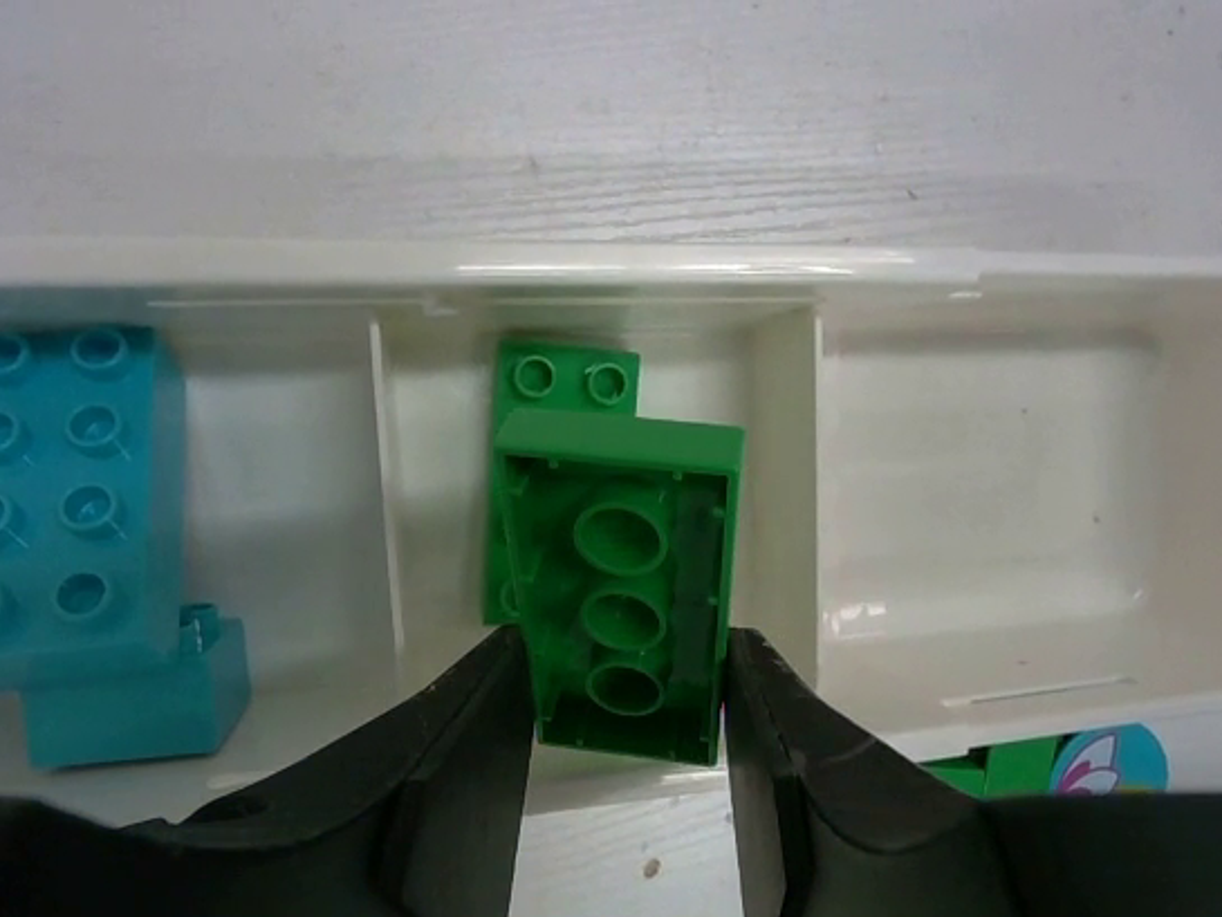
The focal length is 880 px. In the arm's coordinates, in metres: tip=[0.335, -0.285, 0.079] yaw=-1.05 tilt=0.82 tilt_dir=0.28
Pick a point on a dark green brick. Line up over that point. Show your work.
Dark green brick: at (622, 572)
Spot straight below the gripper: (642, 645)
Gap right in the picture ≈ -0.009 m
Gap up in the picture ≈ 0.015 m
Picture right, in the arm's axes = (cos(yaw), sin(yaw)) = (cos(-1.05), sin(-1.05)) = (0.498, -0.867)
Picture up, in the arm's axes = (-sin(yaw), cos(yaw)) = (0.867, 0.498)
Move = gap right · picture right + gap up · picture up = -0.009 · (0.498, -0.867) + 0.015 · (0.867, 0.498) = (0.009, 0.015) m
New position = tip + move = (0.335, -0.285) + (0.009, 0.015) = (0.344, -0.270) m
Length of the move = √(0.009² + 0.015²) = 0.017 m
Lined up already (within 0.02 m)? 0.017 < 0.02, so yes
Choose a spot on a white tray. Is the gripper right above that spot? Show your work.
White tray: at (628, 263)
Spot straight below the gripper: (642, 645)
Gap right in the picture ≈ -0.001 m
Gap up in the picture ≈ 0.064 m
Picture right, in the arm's axes = (cos(yaw), sin(yaw)) = (cos(-1.05), sin(-1.05)) = (0.498, -0.867)
Picture up, in the arm's axes = (-sin(yaw), cos(yaw)) = (0.867, 0.498)
Move = gap right · picture right + gap up · picture up = -0.001 · (0.498, -0.867) + 0.064 · (0.867, 0.498) = (0.055, 0.033) m
New position = tip + move = (0.335, -0.285) + (0.055, 0.033) = (0.390, -0.252) m
Length of the move = √(0.055² + 0.033²) = 0.064 m
Lined up (within 0.02 m)? 0.064 ≥ 0.02, so no
